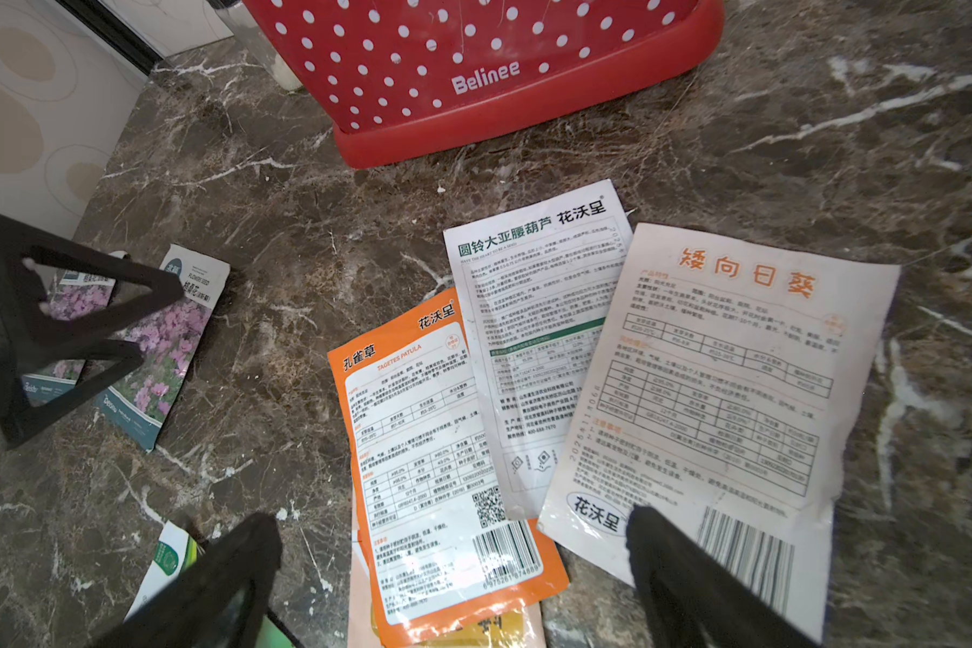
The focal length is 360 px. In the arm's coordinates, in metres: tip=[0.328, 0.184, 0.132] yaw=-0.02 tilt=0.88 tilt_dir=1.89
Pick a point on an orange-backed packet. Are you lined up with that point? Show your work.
Orange-backed packet: at (428, 449)
Where the gripper would land if lowered straight down: (531, 498)
Error right in the picture ≈ -0.058 m
Error up in the picture ≈ 0.024 m
Picture right, in the arm's axes = (cos(yaw), sin(yaw)) = (cos(-0.02), sin(-0.02)) = (1.000, -0.020)
Picture up, in the arm's axes = (-sin(yaw), cos(yaw)) = (0.020, 1.000)
Move = error right · picture right + error up · picture up = -0.058 · (1.000, -0.020) + 0.024 · (0.020, 1.000) = (-0.058, 0.025) m
New position = tip + move = (0.328, 0.184) + (-0.058, 0.025) = (0.270, 0.209) m
Length of the move = √((-0.058)² + 0.025²) = 0.063 m
Lined up (within 0.02 m)? 0.063 ≥ 0.02, so no
